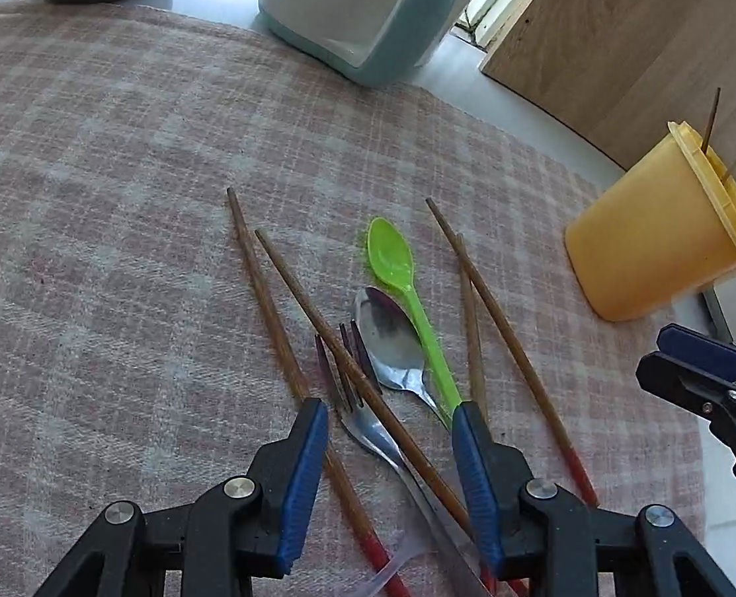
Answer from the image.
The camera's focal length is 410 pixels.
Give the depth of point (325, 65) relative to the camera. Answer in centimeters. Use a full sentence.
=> The distance from the camera to point (325, 65) is 28.0 cm.
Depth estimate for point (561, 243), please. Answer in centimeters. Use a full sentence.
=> The depth of point (561, 243) is 30.5 cm.
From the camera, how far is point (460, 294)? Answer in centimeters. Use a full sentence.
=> The distance from the camera to point (460, 294) is 23.3 cm.
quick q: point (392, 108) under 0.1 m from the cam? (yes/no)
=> No
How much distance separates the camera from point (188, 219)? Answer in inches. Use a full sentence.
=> The range from the camera to point (188, 219) is 7.2 in.
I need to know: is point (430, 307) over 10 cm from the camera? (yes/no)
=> Yes
